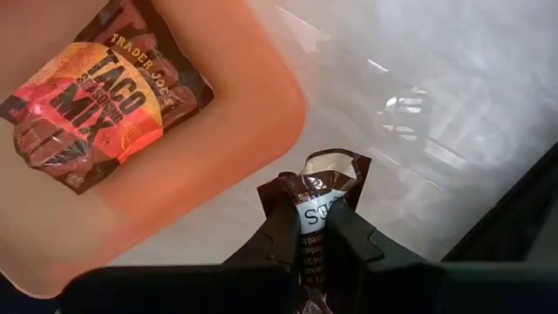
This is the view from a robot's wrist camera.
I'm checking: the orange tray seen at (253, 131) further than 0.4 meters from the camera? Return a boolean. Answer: false
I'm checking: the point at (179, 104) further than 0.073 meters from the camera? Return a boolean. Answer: true
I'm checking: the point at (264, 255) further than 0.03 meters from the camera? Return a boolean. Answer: true
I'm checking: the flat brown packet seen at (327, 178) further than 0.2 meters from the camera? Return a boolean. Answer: false
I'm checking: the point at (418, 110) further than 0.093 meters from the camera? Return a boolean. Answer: true
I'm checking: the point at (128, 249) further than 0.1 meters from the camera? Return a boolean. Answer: true
